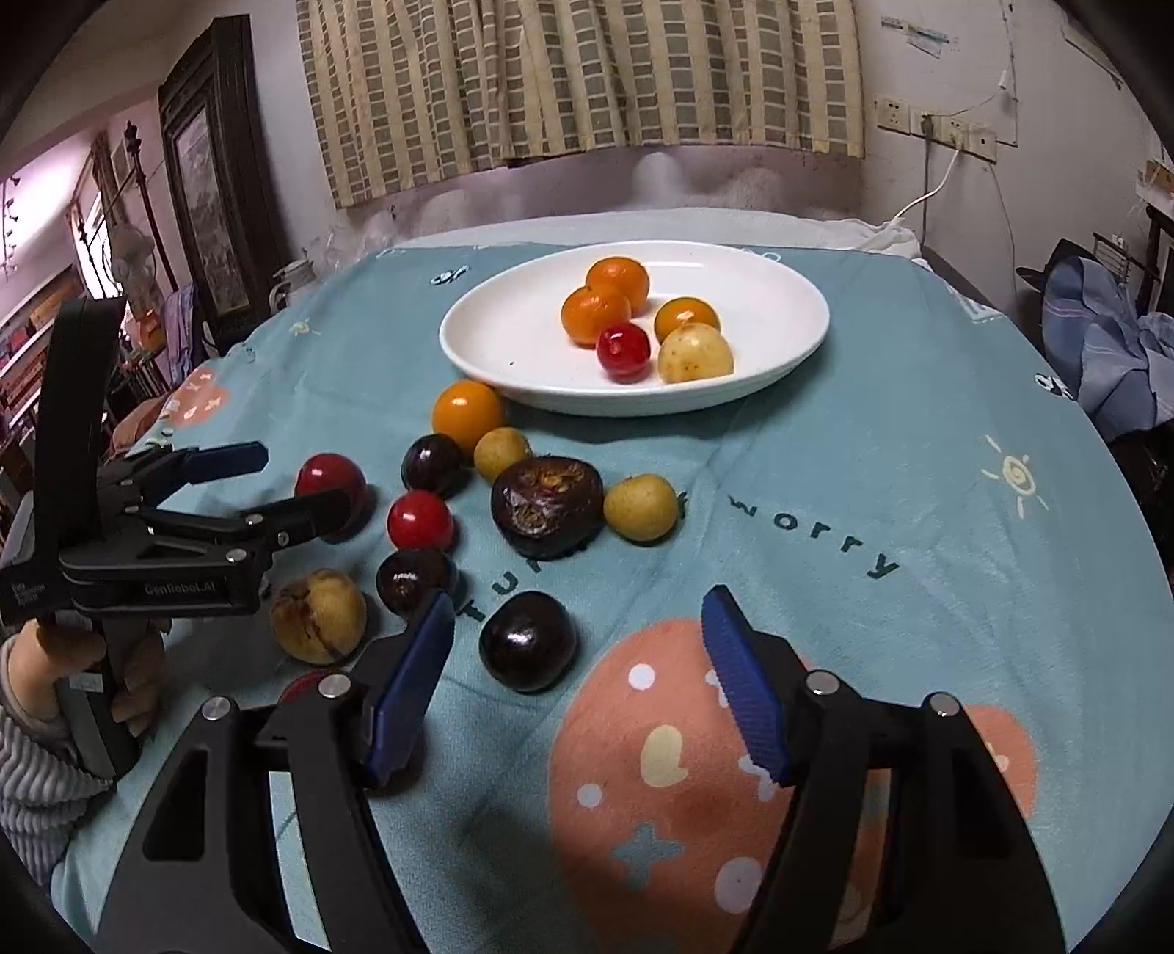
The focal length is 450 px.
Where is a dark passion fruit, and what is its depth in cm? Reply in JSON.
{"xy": [547, 507], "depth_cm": 16.7}
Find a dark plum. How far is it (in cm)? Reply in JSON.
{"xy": [527, 641], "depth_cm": 12.7}
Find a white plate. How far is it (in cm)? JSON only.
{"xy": [771, 294], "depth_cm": 28.8}
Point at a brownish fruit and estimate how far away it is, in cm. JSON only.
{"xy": [318, 617], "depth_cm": 13.8}
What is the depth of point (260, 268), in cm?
115.0
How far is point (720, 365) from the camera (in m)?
0.202
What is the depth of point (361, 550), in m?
0.190
